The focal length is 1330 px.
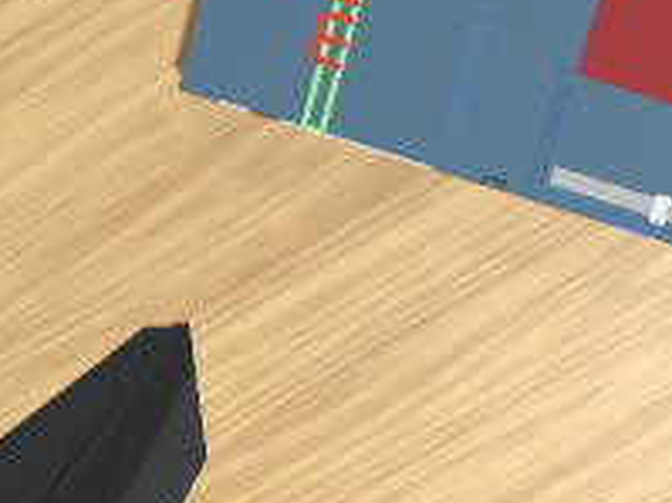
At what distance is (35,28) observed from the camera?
1.354 feet

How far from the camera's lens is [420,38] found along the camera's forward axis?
37.8 cm

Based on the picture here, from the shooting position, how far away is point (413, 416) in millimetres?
413

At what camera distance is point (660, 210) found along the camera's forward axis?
373 mm

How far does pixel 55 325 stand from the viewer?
431 millimetres
